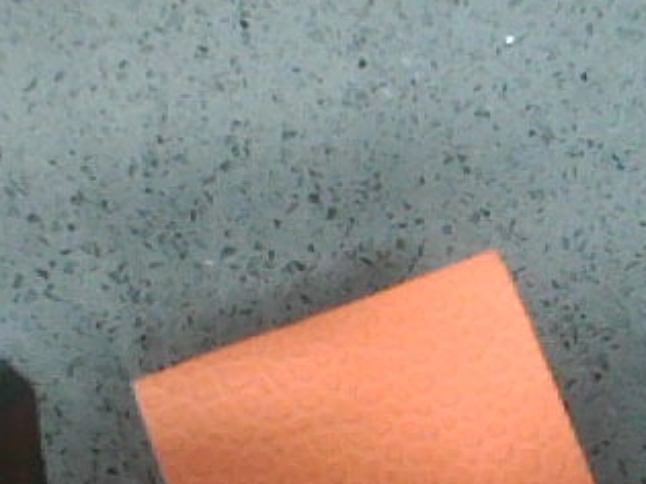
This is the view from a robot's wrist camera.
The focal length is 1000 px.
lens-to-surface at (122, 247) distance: 215 millimeters
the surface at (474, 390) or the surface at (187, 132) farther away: the surface at (187, 132)
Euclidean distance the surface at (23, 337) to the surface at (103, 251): 23 millimeters
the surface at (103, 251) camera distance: 215 millimeters
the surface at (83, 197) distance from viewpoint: 218 millimeters
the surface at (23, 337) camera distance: 208 millimeters
